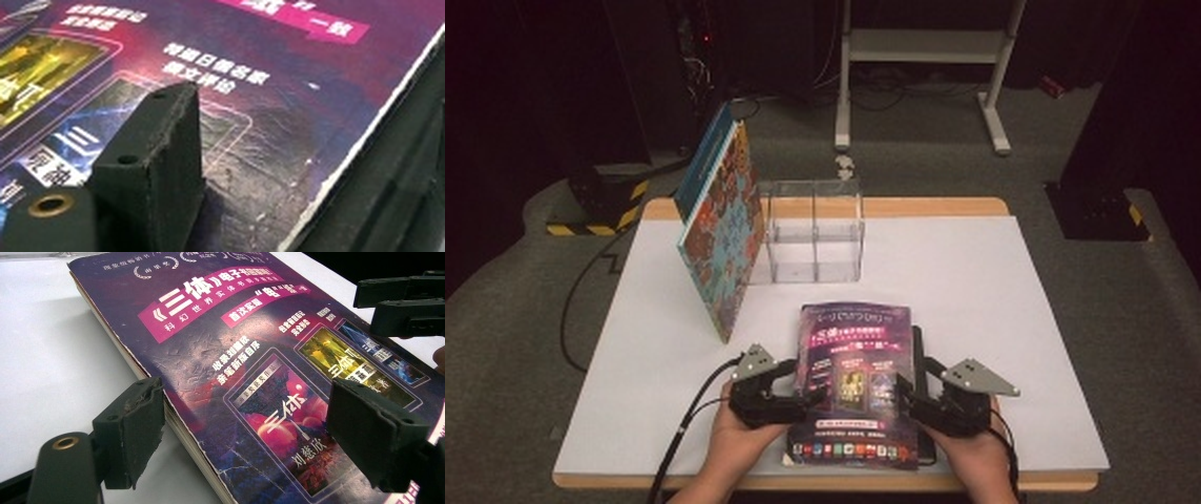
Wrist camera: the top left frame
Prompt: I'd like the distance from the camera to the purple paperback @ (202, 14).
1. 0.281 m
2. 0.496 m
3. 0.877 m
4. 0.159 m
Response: 4

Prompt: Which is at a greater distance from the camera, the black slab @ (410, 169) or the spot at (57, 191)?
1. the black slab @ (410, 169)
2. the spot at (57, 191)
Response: 1

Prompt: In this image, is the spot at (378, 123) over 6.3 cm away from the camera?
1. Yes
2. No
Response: 1

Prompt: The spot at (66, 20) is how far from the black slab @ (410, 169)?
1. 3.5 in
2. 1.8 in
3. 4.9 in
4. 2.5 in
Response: 3

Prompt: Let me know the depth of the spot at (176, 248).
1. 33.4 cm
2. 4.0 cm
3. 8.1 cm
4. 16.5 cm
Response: 3

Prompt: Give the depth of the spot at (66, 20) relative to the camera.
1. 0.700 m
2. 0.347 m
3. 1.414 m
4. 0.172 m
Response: 4

